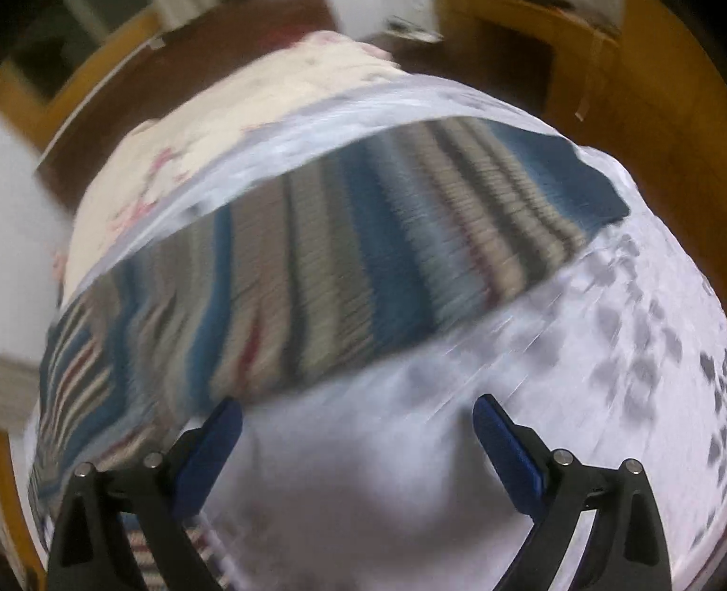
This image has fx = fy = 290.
**How far is it from the surface at <403, 356> over to the surface at <139, 395>? [millimeters]**
About 193 mm

**How much distance separates the camera from the surface at <403, 356>? [millimeters]**
About 132 mm

**The surface at <353, 172> and the surface at <269, 309>: which one is nearer to the camera?**
The surface at <269, 309>

**what depth is the surface at <157, 376> at
[millimeters]**
About 161 mm

**Depth estimate for the surface at <228, 270>, please. [millimeters]**
About 183 mm

**Less than 400 mm from the camera: is that where the surface at <139, 395> is?**
Yes

**If I'm looking through this camera, how far away is the surface at <249, 268>? [millimeters]**
About 175 mm

